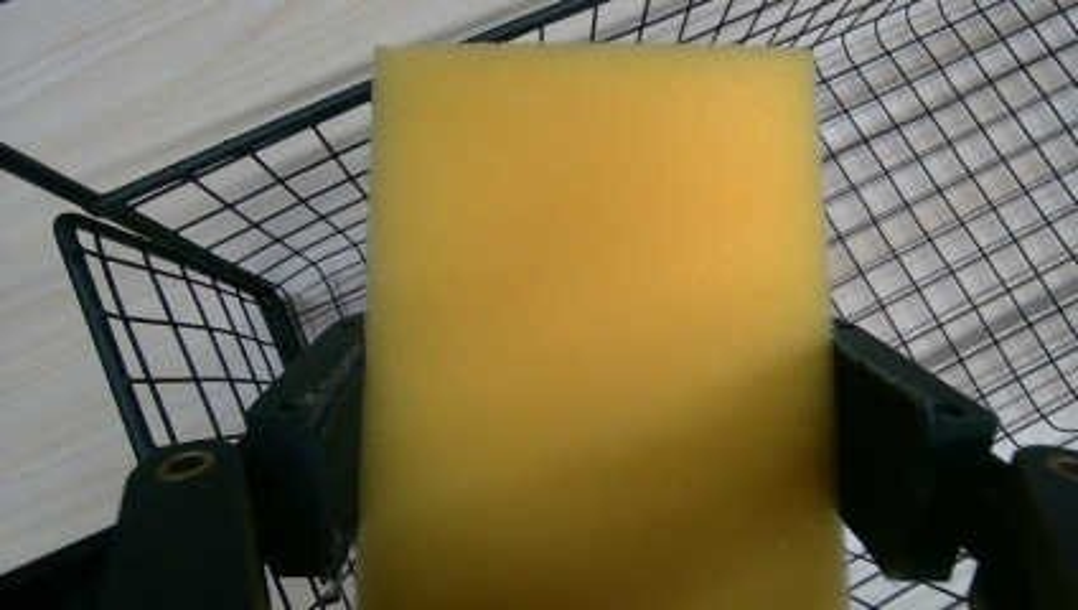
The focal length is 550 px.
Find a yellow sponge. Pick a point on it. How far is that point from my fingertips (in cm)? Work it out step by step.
Where the fingertips would meet: at (586, 341), depth ≈ 11.4 cm
Yellow sponge: at (596, 425), depth ≈ 7.6 cm
Ahead = object depth − fingertip depth = 7.6 − 11.4 = -3.8 cm
Right of the fingertips ≈ -0.2 cm
Down from the fingertips ≈ 0.9 cm
Distance = √(ahead² + right² + down²) = √((-3.8)² + (-0.2)² + 0.9²) = 3.9 cm
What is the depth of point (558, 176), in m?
0.078
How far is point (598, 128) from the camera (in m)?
0.078
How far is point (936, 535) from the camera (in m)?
0.067
